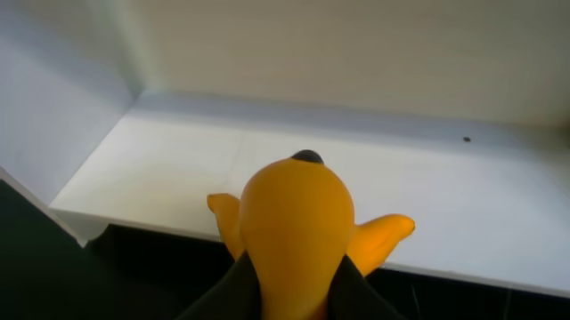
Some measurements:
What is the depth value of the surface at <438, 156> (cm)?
31.5 centimetres
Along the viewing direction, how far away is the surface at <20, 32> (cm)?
23.4 centimetres
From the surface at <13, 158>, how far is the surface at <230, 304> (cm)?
28.1 centimetres
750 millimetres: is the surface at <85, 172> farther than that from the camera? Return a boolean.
false
